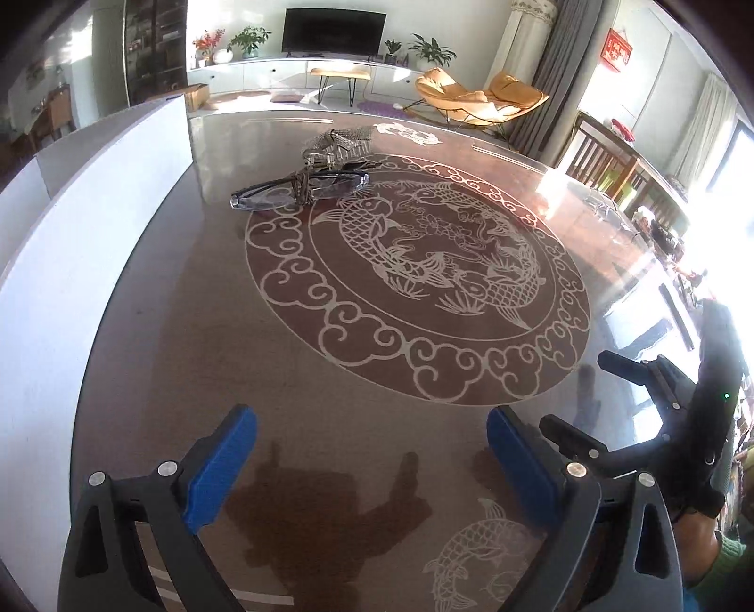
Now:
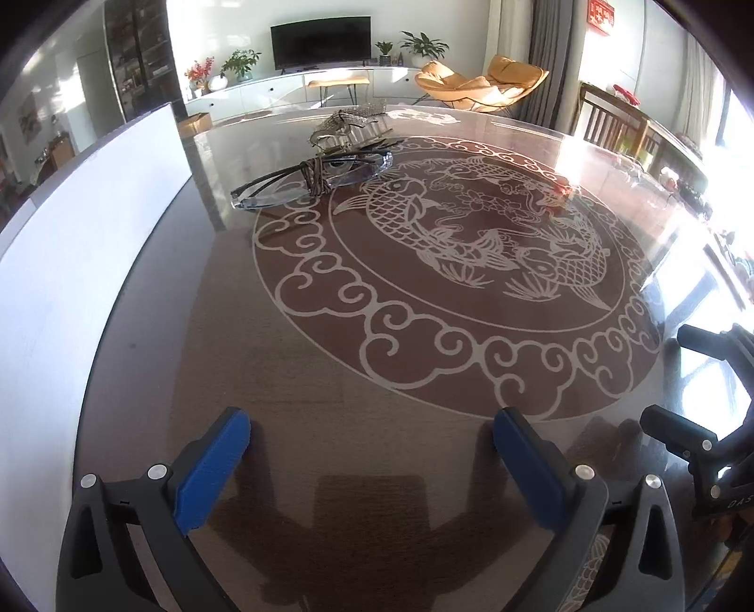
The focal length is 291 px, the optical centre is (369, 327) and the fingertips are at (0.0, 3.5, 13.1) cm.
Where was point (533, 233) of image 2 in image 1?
[475, 258]
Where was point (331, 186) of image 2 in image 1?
[314, 198]
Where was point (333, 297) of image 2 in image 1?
[304, 293]
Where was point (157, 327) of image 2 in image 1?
[160, 299]
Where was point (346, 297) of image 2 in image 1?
[313, 294]
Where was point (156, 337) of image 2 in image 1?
[160, 308]
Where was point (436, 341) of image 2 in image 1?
[375, 335]
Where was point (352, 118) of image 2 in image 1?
[341, 140]
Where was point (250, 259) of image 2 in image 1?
[242, 252]
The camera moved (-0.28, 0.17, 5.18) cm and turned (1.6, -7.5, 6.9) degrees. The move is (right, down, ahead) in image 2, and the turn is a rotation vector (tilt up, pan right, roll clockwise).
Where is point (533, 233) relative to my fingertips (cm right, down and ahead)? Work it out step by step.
Same point in image 1: (475, 258)
Lens distortion: too large to triangulate
Depth by eye ≈ 18.9 cm
Right of the camera ≈ 12.5 cm
Down from the camera ≈ -7.2 cm
From the fingertips = (right, down, depth) − fingertips = (12.5, -7.2, 18.9) − (0.0, 3.5, 13.1) = (12.5, -10.7, 5.8) cm
Would closing now pinch that exact spot? no
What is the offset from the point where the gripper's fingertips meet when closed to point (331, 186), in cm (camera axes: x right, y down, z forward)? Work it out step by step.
Same point in image 1: (314, 198)
Lens distortion: small
With the camera's turn undone = (314, 198) rotated by (-1.6, 7.5, -6.9) degrees = (339, 215)
Disparity in y = 215 − 186 = 29 px
Pixels from centre = 215 − 327 = -112 px
Depth = (focal length × move down − pixels from centre × move ahead) / disparity = (291 × 0.17 − (-112) × 5.18) / 29 = (49.47 − (-580.16)) / 29 = 629.63 / 29 = 21.7 cm
Right of the camera ≈ -3.1 cm
Down from the camera ≈ -11.5 cm
From the fingertips = (right, down, depth) − fingertips = (-3.1, -11.5, 21.7) − (0.0, 3.5, 13.1) = (-3.1, -15.0, 8.6) cm
Would closing now pinch that exact spot? no
